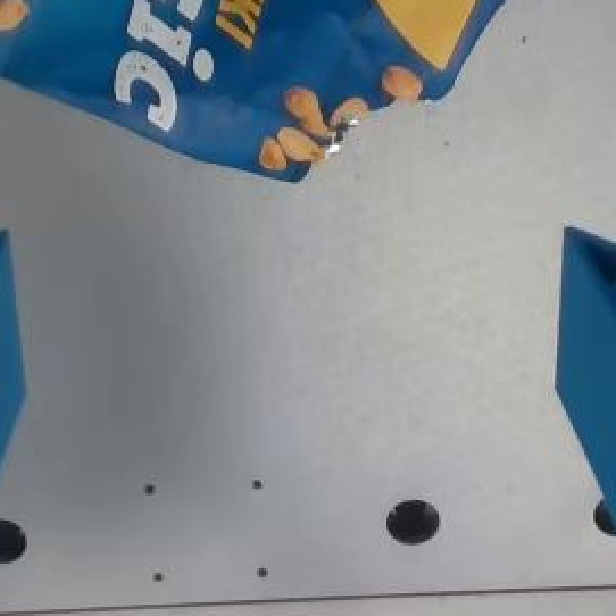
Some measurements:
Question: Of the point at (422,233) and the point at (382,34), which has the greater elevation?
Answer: The point at (382,34)

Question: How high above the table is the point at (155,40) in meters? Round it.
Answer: ~0.02m

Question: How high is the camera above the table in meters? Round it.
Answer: ~0.39m

